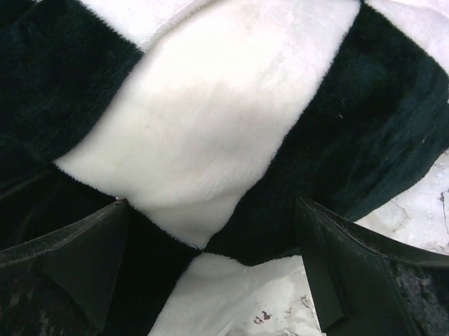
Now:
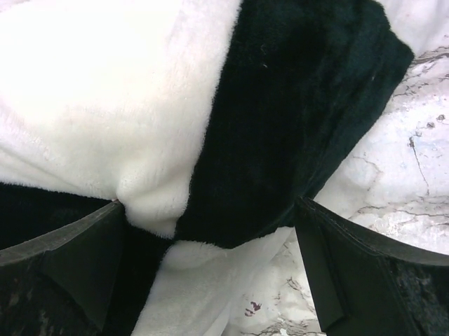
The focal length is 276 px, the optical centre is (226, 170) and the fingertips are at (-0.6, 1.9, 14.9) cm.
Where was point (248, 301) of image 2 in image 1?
[260, 310]
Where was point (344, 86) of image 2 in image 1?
[399, 144]
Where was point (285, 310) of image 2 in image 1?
[293, 324]
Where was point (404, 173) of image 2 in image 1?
[430, 223]
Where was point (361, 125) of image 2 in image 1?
[404, 182]
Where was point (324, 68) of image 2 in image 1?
[389, 127]
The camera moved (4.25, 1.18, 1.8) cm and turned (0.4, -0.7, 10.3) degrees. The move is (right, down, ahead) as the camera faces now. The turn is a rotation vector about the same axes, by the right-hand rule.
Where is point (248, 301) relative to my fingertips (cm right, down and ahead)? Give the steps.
Match in image 1: (260, 310)
Lens distortion: small
With the camera's turn undone = (260, 310) rotated by (-0.4, 0.7, -10.3) degrees = (288, 304)
Disparity in x = 288 - 248 = 40 px
Pixels from centre = 288 - 226 = 62 px
Depth = (focal length × move right - pixels from centre × move ahead) / disparity = (276 × 4.25 - 62 × 1.8) / 40 = (1173 - 111.6) / 40 = 1061.4 / 40 = 26.5 cm
Right of the camera = (x - centre x) × depth / focal length = (248 - 226) × 26.5 / 276 = 2.1 cm
Down from the camera = (y - centre y) × depth / focal length = (301 - 170) × 26.5 / 276 = 12.6 cm
Offset = (right, down, depth) - fingertips = (2.1, 12.6, 26.5) - (-0.6, 1.9, 14.9) = (2.7, 10.7, 11.6) cm
Between the fingers? no
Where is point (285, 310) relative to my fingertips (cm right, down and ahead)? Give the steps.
Match in image 1: (293, 324)
Lens distortion: small
With the camera's turn undone = (293, 324) rotated by (-0.4, 0.7, -10.3) degrees = (324, 312)
Disparity in x = 324 - 285 = 39 px
Pixels from centre = 324 - 226 = 98 px
Depth = (focal length × move right - pixels from centre × move ahead) / disparity = (276 × 4.25 - 98 × 1.8) / 39 = (1173 - 176.4) / 39 = 996.6 / 39 = 25.6 cm
Right of the camera ≈ 5.5 cm
Down from the camera ≈ 13.2 cm
Offset = (right, down, depth) - fingertips = (5.5, 13.2, 25.6) - (-0.6, 1.9, 14.9) = (6.1, 11.3, 10.7) cm
Between the fingers? no
